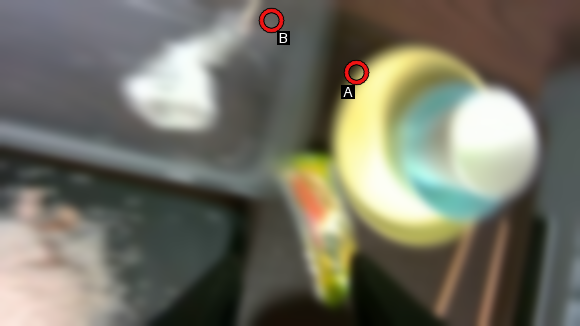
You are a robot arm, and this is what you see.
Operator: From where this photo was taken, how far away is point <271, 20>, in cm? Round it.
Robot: 27 cm
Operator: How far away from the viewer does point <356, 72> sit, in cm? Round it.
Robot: 29 cm
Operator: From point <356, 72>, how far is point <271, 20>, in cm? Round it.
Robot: 9 cm
